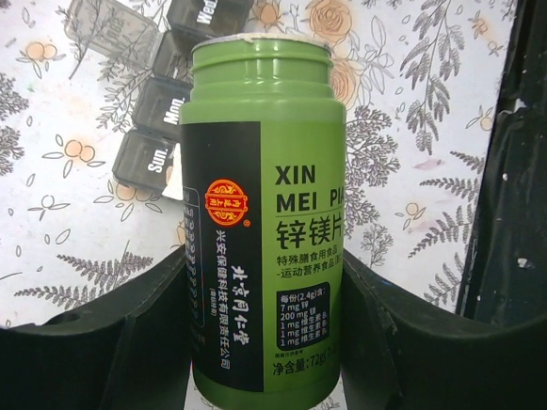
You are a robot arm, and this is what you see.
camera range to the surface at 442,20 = 23.2 cm.
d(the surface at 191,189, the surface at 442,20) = 21.6 cm.
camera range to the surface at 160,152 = 18.2 cm.
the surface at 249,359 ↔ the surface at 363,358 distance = 3.0 cm.
